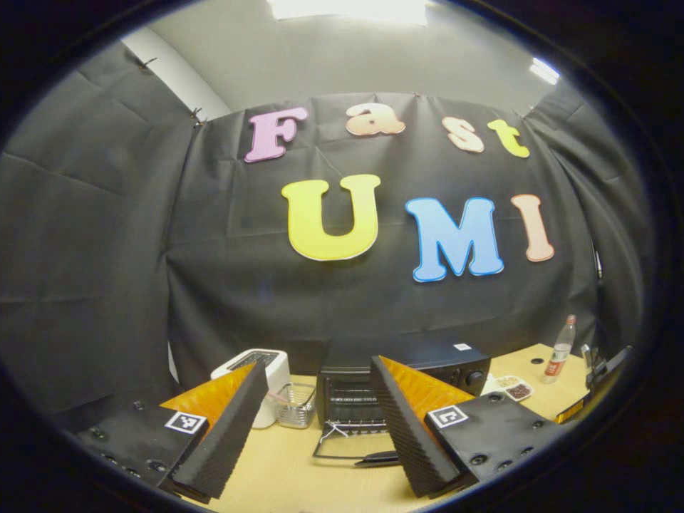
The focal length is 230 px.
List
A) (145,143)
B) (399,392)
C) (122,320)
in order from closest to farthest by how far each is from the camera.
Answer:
(399,392)
(122,320)
(145,143)

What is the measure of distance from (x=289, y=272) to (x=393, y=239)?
1.211 feet

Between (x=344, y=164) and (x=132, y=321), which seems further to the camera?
(x=344, y=164)

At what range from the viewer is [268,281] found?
2.432ft

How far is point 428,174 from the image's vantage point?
795mm

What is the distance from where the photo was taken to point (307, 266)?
741 mm

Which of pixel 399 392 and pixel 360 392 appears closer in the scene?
pixel 399 392

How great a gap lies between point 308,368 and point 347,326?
238 mm

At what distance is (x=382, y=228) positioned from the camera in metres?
0.758

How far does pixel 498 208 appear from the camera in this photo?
29.36 inches

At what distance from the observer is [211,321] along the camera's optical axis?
28.94 inches

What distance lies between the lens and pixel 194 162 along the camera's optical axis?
83.9cm

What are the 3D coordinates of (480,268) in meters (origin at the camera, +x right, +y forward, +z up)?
(0.505, 0.716, -0.044)

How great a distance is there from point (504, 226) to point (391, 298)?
1.856ft

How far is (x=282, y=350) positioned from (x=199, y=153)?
109.3 centimetres

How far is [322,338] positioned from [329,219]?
46.4 centimetres

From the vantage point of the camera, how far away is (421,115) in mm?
852

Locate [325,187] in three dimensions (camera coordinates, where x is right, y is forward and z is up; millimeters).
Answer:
(-54, 801, 287)

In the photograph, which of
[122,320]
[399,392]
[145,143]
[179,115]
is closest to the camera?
[399,392]

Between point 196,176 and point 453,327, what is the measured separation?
4.149ft

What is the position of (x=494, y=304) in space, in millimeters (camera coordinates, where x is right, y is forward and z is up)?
(580, 696, -195)

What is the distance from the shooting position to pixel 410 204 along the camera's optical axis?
77.1 cm

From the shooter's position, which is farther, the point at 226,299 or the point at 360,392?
the point at 226,299
